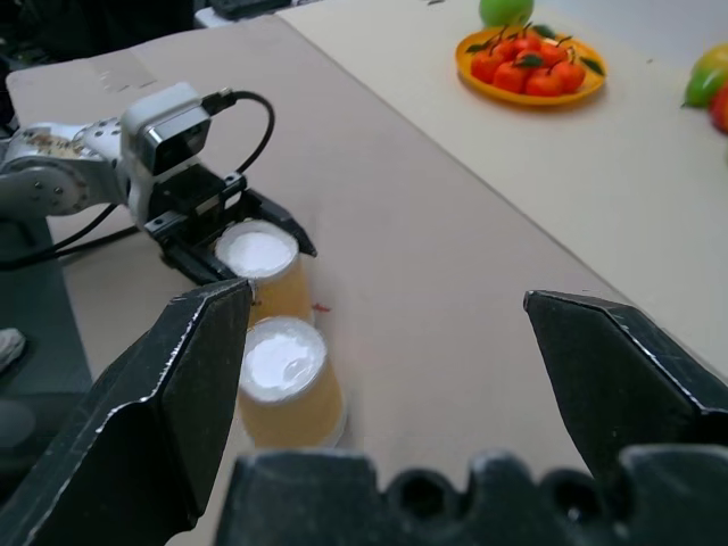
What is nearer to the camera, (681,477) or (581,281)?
(681,477)

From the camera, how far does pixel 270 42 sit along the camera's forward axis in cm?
67.3

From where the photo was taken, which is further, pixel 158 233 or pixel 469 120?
pixel 469 120

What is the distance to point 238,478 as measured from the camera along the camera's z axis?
0.158 feet

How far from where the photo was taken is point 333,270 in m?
0.383

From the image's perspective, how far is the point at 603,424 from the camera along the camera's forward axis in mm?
74

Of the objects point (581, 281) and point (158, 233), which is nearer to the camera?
point (158, 233)

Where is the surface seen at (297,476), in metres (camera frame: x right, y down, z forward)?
(-0.007, 0.022, 0.048)

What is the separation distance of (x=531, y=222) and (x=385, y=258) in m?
0.149

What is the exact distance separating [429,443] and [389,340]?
0.080m

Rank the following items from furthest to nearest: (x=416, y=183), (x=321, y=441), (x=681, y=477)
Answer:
1. (x=416, y=183)
2. (x=321, y=441)
3. (x=681, y=477)

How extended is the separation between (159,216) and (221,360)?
0.839ft

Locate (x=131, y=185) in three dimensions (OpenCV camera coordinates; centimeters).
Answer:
(-15.8, -5.8, 31.0)

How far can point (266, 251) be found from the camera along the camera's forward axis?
294 mm

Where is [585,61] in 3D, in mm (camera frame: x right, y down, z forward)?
(285, -263, 567)

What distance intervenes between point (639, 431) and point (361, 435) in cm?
24.7

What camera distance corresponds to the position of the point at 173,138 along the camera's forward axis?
10.63 inches

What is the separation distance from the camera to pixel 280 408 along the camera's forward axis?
22.7 cm

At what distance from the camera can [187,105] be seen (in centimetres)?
27.8

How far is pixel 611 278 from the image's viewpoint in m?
0.381

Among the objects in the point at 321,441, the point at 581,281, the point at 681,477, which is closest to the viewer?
the point at 681,477

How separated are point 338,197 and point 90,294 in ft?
0.762

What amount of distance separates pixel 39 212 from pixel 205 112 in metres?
0.164
